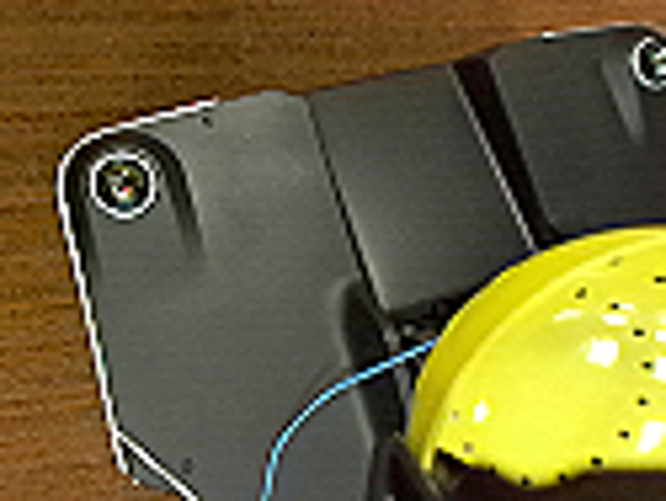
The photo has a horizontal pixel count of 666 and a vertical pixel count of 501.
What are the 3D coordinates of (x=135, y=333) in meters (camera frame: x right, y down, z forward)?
(-0.162, 0.068, 0.392)

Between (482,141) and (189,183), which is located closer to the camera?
(189,183)

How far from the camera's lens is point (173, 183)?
416 mm

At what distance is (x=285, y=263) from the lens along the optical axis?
1.370 feet

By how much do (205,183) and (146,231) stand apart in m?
0.07

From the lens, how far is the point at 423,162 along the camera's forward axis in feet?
1.65

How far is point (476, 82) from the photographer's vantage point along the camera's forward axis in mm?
512

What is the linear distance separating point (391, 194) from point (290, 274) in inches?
5.65

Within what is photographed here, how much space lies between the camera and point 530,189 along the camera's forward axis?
48.8 cm

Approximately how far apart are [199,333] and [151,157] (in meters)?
0.16

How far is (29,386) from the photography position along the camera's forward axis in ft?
1.98

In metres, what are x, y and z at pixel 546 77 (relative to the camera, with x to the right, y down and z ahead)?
(0.219, -0.179, 0.505)

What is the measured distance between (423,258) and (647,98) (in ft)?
0.98

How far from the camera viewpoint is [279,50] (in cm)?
66.0

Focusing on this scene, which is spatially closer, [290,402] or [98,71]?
[290,402]

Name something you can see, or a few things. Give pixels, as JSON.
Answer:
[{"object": "yellow bowl", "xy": [620, 359]}]

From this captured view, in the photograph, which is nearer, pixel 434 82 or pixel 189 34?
pixel 434 82

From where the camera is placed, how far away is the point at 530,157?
0.49 meters
